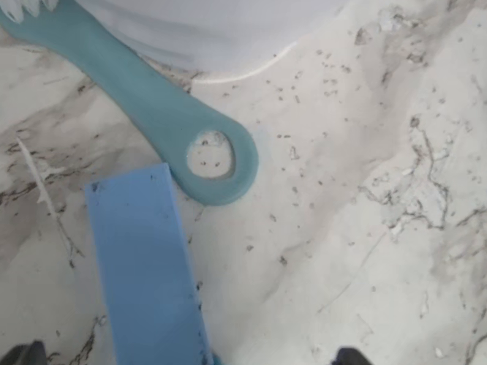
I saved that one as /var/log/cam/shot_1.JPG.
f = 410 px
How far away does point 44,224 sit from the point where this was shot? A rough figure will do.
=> 14 cm.
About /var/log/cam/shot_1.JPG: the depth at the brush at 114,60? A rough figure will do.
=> 14 cm.
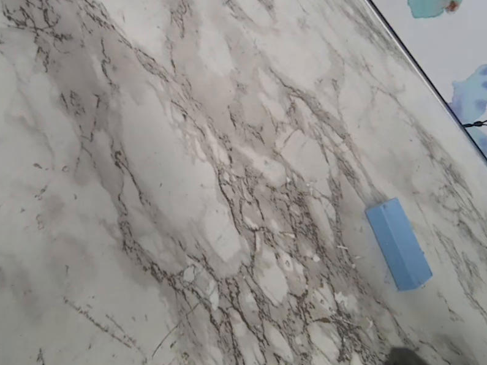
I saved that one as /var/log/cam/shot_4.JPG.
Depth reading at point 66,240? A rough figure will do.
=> 19 cm.
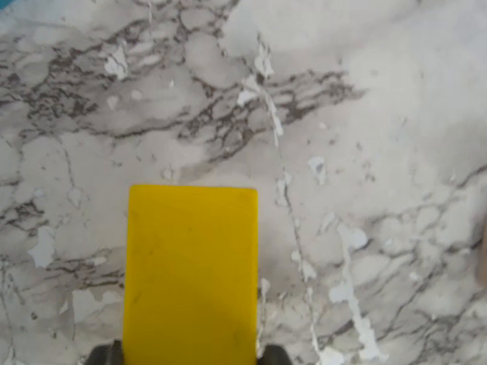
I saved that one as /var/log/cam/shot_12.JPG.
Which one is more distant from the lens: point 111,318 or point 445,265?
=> Point 445,265.
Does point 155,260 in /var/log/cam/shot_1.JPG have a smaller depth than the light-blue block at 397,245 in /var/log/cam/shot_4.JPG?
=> Yep.
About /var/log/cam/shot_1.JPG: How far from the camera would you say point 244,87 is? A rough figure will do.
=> 16 cm.
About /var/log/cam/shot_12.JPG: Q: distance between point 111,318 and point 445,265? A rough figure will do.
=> 12 cm.
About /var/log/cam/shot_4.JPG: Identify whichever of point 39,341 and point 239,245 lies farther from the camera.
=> Point 239,245.
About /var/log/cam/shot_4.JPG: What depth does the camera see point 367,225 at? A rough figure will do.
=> 35 cm.
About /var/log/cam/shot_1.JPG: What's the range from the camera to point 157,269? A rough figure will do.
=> 13 cm.
